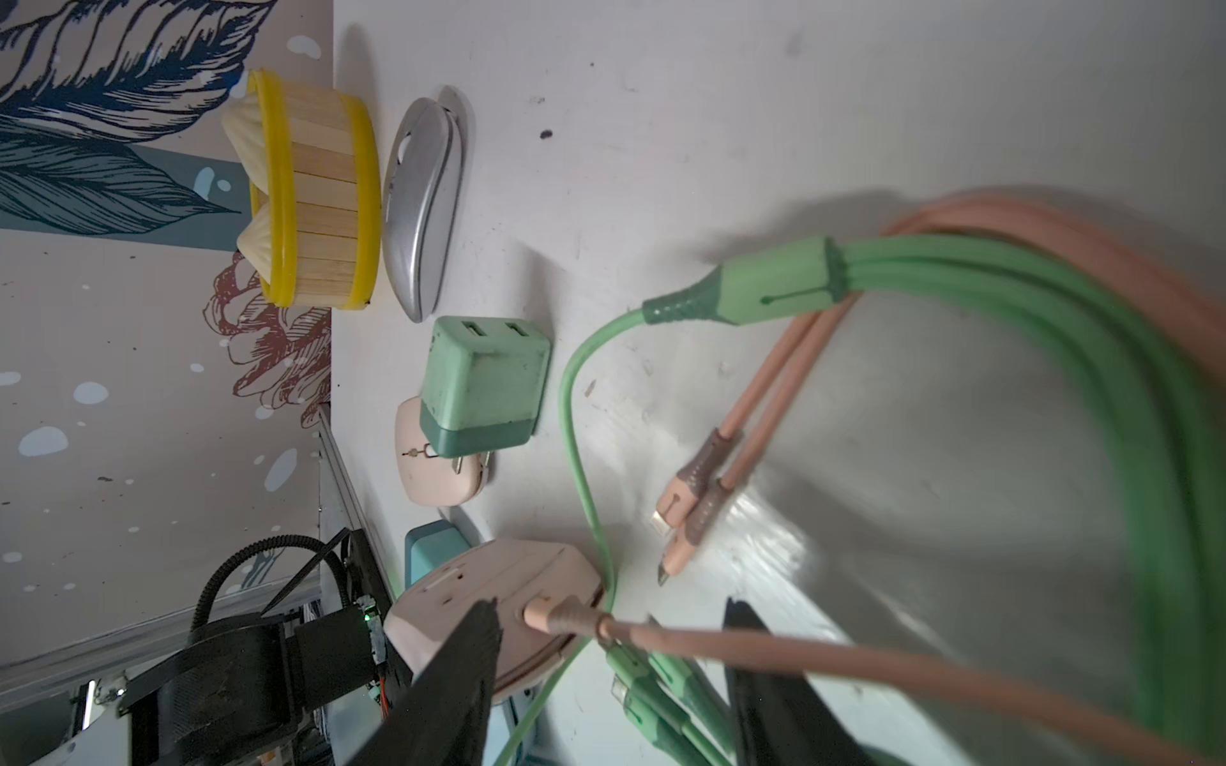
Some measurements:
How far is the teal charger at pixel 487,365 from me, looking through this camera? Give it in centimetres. 15.4 cm
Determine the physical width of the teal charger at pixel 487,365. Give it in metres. 0.044 m
